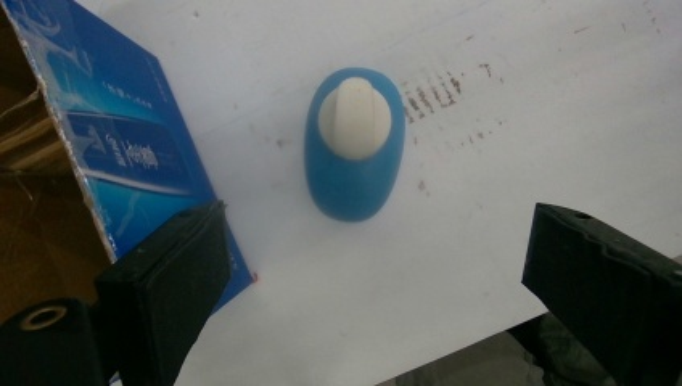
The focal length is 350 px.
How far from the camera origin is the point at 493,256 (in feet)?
1.11

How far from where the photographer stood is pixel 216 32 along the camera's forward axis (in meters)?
0.35

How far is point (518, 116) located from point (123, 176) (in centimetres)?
33.7

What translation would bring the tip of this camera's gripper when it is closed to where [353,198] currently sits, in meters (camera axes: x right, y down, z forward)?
(-0.004, -0.005, 0.067)

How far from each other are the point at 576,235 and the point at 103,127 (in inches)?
9.74

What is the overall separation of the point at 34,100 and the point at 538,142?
0.39 meters

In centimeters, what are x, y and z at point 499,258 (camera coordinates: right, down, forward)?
(15.4, 6.3, 33.9)

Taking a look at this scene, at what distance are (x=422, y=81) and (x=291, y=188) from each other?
0.17 m

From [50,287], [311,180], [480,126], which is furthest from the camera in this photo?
[480,126]

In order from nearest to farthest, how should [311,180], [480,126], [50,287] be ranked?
[311,180] → [50,287] → [480,126]

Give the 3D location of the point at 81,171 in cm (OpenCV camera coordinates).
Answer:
(-13.6, -1.2, 18.1)

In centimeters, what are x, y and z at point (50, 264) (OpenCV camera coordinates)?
(-21.0, 5.2, 25.1)

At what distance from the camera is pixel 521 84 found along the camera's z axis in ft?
1.11

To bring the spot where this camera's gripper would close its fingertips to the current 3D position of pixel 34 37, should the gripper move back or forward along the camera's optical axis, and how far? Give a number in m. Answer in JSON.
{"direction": "forward", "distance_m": 0.075}

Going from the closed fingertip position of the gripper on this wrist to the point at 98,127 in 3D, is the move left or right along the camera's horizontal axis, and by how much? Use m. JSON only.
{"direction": "left", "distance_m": 0.156}

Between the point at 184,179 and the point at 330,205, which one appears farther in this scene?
the point at 184,179

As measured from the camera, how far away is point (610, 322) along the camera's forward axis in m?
0.07

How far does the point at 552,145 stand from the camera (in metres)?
0.34

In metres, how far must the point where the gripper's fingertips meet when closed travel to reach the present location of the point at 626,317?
0.07

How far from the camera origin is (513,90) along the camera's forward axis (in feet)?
1.11

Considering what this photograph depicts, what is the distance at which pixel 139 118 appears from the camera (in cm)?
26.1

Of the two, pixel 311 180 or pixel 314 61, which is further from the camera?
pixel 314 61

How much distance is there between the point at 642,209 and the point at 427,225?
20.8 centimetres

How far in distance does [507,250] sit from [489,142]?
0.11m

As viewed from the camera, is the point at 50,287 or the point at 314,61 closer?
the point at 50,287

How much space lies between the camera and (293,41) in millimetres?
345

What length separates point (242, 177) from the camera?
347 millimetres
